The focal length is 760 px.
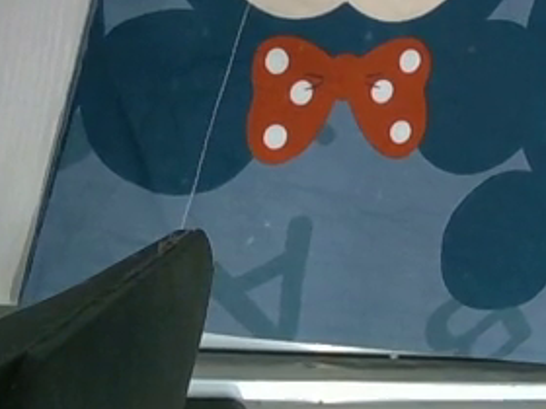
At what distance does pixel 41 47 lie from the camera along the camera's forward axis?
271mm

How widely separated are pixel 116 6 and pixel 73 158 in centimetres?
5.7

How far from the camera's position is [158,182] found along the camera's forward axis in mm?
299

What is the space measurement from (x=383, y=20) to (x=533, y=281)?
0.515 ft

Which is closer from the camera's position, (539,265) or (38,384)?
(38,384)

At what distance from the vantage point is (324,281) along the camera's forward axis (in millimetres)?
334

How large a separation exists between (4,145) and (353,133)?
0.418ft

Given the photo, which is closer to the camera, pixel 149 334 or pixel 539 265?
pixel 149 334

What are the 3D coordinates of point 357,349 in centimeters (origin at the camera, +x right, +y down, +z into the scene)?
(3.9, 6.6, 35.4)

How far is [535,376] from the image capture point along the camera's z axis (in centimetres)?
39.3

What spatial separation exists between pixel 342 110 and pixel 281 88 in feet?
0.089

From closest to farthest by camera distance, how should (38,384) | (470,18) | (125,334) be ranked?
(38,384) → (125,334) → (470,18)

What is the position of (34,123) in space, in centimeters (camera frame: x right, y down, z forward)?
(-8.1, -2.9, 28.1)

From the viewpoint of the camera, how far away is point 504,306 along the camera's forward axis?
0.367 meters

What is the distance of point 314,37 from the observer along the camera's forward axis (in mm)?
292

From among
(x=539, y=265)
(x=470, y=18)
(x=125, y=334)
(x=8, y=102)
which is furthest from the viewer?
(x=539, y=265)

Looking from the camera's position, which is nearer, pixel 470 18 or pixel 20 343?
pixel 20 343

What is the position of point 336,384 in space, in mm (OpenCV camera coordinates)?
(30, 83, 359)

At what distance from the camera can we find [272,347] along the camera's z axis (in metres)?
0.341

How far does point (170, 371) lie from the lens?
13.4 cm

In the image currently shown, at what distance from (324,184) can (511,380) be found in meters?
0.161

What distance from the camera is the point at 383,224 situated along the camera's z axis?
331mm

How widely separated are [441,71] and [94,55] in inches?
5.31
